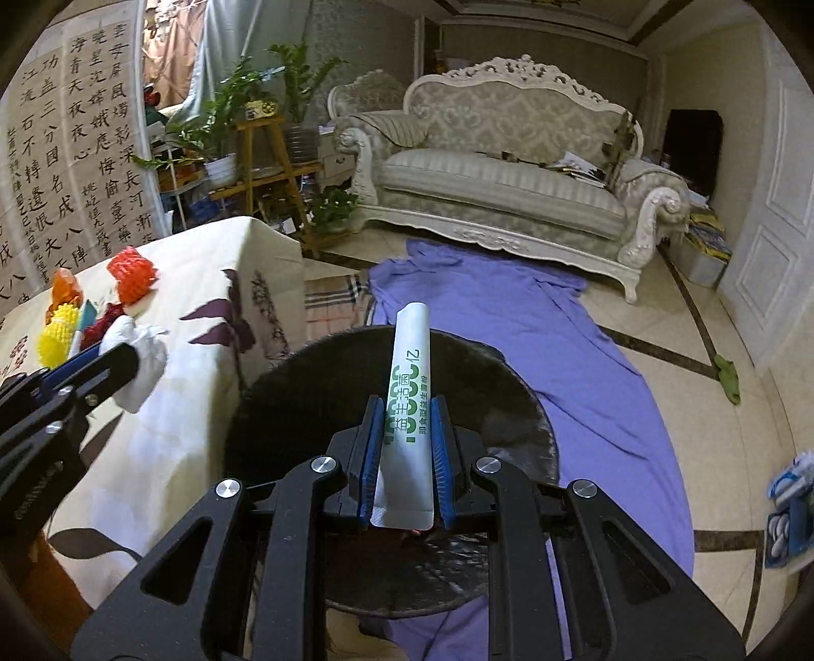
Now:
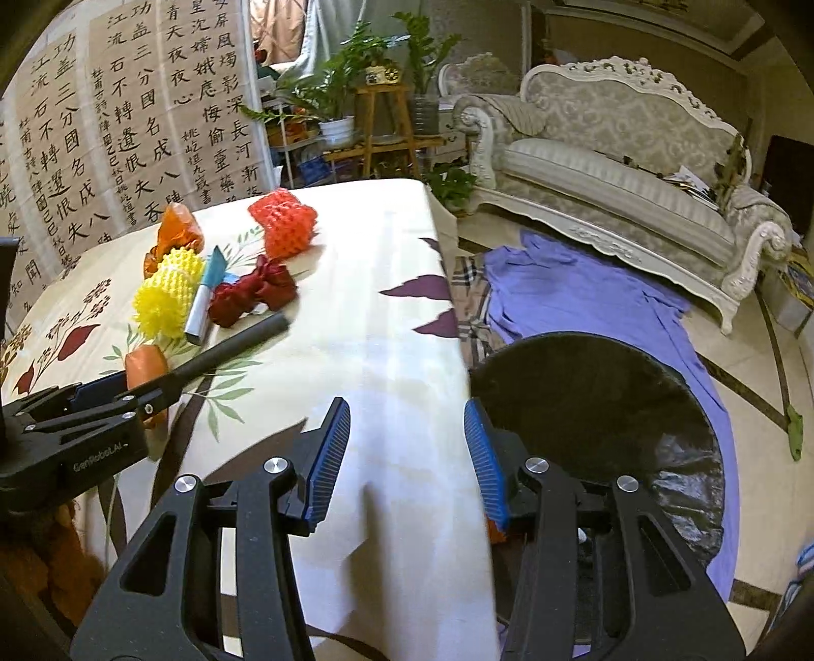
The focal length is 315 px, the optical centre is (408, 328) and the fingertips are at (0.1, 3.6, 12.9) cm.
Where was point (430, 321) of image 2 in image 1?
[202, 334]
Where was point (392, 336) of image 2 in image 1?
[176, 349]
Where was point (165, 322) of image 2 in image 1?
[56, 360]
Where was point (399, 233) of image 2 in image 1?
[209, 269]
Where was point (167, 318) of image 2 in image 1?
[57, 357]
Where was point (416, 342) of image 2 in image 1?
[188, 351]
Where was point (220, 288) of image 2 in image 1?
[86, 331]
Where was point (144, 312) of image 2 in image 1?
[44, 355]
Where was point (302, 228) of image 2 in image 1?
[140, 277]
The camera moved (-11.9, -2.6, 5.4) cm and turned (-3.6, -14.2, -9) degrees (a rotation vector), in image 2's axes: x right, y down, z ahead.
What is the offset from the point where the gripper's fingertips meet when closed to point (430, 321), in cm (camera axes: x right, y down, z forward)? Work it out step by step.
Same point in image 1: (202, 334)
Lens distortion: too large to triangulate
Depth by eye ~ 19.2 cm
Right of the camera = (x - centre x) * depth / focal length = (430 - 408) * 19.2 / 315 = 1.3 cm
Down from the camera = (y - centre y) * depth / focal length = (321 - 328) * 19.2 / 315 = -0.4 cm
From the fingertips = (right, down, depth) - fingertips = (1.3, -0.4, 19.2) - (0.1, 3.6, 12.9) = (1.2, -4.0, 6.3) cm
Between the fingers? no
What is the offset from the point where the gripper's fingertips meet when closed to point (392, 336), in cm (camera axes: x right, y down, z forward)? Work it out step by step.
Same point in image 1: (176, 349)
Lens distortion: too large to triangulate
Depth by eye ~ 18.4 cm
Right of the camera = (x - centre x) * depth / focal length = (392 - 408) * 18.4 / 315 = -0.9 cm
Down from the camera = (y - centre y) * depth / focal length = (336 - 328) * 18.4 / 315 = 0.5 cm
From the fingertips = (right, down, depth) - fingertips = (-0.9, 0.5, 18.4) - (0.1, 3.6, 12.9) = (-1.0, -3.1, 5.5) cm
Between the fingers? no
